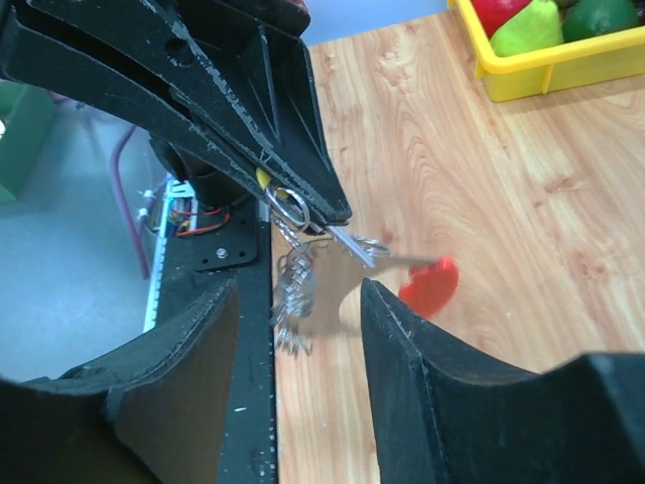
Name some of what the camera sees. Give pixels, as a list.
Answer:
- small silver ring [286, 210]
- red keyring [429, 285]
- keys [293, 304]

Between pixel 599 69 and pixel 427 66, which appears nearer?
pixel 599 69

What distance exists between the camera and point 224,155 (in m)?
0.153

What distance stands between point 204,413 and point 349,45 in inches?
23.43

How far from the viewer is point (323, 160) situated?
6.77 inches

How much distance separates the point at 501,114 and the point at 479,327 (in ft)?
0.813

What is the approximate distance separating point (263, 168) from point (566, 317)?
304 mm

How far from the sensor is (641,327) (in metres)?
0.338

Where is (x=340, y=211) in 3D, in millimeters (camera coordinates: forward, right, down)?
(162, 6, -11)

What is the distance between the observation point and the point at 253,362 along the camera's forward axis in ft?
1.240

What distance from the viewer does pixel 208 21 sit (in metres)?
0.151

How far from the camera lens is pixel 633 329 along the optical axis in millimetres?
338

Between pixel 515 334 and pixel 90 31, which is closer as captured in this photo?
pixel 90 31

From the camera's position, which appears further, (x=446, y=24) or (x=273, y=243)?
(x=446, y=24)

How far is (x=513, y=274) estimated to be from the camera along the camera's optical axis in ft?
1.245

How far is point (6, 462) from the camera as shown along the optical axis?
0.038m

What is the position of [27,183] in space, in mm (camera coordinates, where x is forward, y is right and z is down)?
(575, -410, -82)

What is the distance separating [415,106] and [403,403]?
0.474 meters
